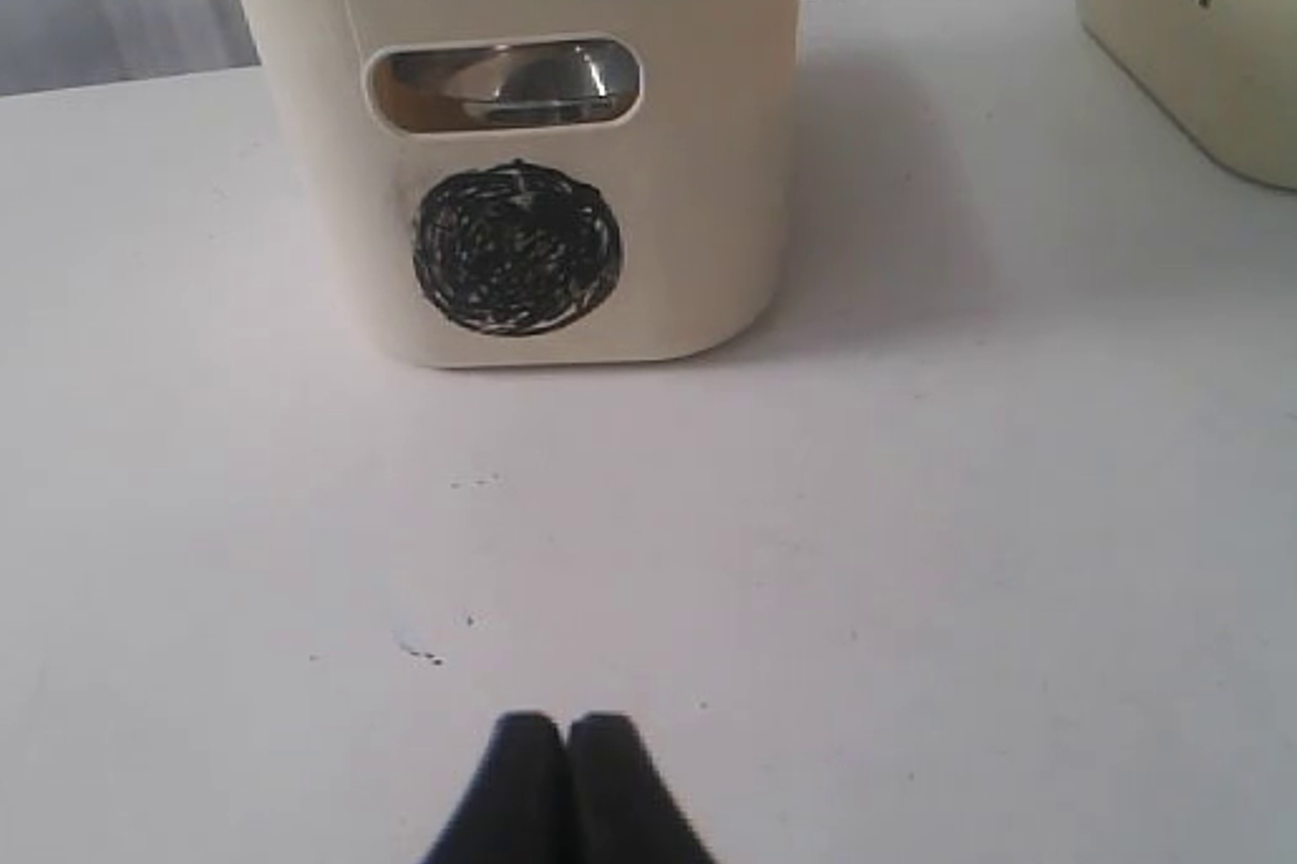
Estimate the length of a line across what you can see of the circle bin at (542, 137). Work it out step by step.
True span ≈ 15.4 cm
Edges: (295, 146), (789, 146)
Span in the image = 789 - 295 = 494 px
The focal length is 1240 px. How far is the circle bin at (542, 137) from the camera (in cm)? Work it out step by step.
Depth = focal length * true span / span in the image = 1240 * 15.4 / 494 = 38.7 cm
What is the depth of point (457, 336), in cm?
42.0
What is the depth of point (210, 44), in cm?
75.0
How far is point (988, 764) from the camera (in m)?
0.28
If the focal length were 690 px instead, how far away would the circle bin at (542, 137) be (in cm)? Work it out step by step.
Depth = focal length * true span / span in the image = 690 * 15.4 / 494 = 21.5 cm
